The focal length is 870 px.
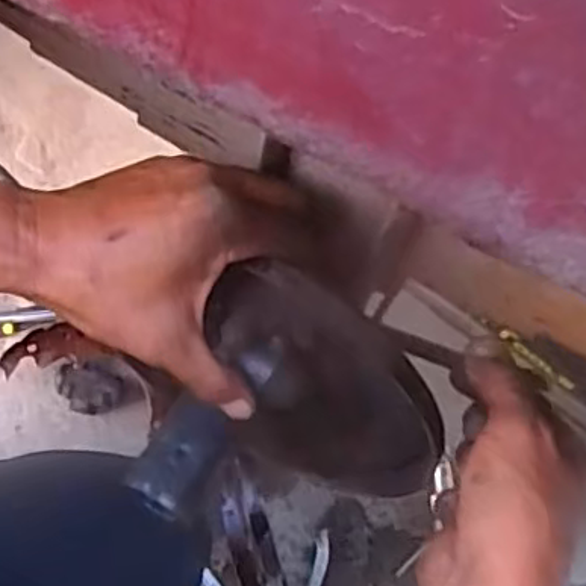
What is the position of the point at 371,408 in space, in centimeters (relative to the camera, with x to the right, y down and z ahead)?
(4.1, 6.2, 47.3)

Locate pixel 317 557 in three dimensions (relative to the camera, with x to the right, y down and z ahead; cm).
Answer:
(2.3, 26.3, 86.5)

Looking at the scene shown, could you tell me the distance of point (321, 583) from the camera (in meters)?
0.852

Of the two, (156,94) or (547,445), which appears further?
(156,94)

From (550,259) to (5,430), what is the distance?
0.866m

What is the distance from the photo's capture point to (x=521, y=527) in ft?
1.216

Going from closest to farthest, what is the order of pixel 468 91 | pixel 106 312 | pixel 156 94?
pixel 468 91 → pixel 106 312 → pixel 156 94

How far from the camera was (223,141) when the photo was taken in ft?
1.548

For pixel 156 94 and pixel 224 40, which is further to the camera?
pixel 156 94

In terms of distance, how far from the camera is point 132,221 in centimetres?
38.1

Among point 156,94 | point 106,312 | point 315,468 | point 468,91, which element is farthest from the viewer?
point 315,468

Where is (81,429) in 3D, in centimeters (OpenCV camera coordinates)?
(-22.4, 14.4, 89.6)

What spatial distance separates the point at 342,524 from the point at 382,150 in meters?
0.808

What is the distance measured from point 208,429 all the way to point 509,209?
37.6 centimetres

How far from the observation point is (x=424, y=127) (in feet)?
0.326

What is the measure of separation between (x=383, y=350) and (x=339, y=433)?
0.098m

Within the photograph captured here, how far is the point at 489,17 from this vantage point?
8.5cm

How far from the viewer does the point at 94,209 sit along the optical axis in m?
0.384

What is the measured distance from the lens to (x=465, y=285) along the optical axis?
460mm

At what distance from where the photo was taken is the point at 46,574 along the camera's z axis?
618mm

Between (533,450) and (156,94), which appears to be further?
(156,94)

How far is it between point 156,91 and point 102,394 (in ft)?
1.595

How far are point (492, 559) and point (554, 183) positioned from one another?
30.5 cm
